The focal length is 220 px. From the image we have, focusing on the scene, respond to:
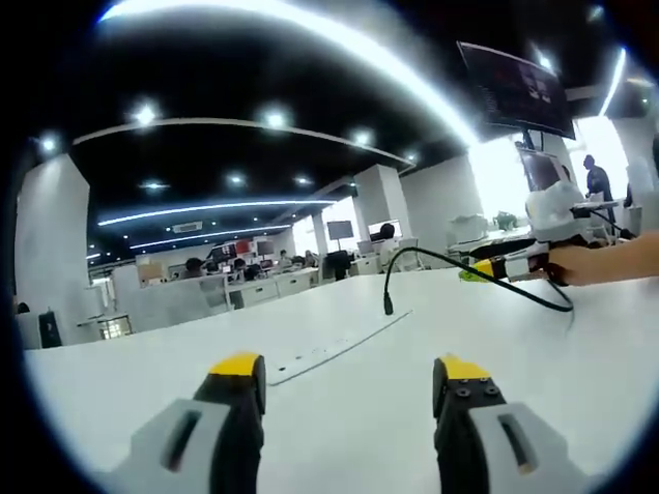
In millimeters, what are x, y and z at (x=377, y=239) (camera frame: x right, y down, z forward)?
(875, -134, 3929)

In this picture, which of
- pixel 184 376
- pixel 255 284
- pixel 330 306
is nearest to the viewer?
pixel 184 376

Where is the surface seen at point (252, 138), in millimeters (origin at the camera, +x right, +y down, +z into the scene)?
(-1226, -1697, 2982)

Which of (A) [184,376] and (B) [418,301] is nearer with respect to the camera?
(A) [184,376]

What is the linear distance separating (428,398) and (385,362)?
88 millimetres

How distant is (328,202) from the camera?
6155mm

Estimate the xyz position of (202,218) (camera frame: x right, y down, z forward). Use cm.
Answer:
(-330.1, -76.6, 497.8)

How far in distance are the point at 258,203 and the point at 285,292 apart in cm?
334.7

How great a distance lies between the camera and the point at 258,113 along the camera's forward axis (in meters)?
2.422

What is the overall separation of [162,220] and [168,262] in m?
1.240

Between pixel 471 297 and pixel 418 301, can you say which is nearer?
pixel 471 297

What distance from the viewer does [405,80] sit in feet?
5.903

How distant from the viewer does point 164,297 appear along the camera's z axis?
2.410 ft

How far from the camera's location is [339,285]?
95.3 cm

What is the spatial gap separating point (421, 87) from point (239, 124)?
87.06 inches

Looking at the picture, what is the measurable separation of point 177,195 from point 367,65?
14.005 ft

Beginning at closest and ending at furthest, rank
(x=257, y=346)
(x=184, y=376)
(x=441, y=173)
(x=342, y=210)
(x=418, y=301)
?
(x=184, y=376) → (x=257, y=346) → (x=418, y=301) → (x=441, y=173) → (x=342, y=210)

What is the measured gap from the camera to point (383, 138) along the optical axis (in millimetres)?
3607

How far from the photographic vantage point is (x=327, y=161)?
432.9cm

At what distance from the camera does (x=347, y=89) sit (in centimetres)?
228.4

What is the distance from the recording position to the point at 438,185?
4.814 m

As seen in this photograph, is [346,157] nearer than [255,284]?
No

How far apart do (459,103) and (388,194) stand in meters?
2.332
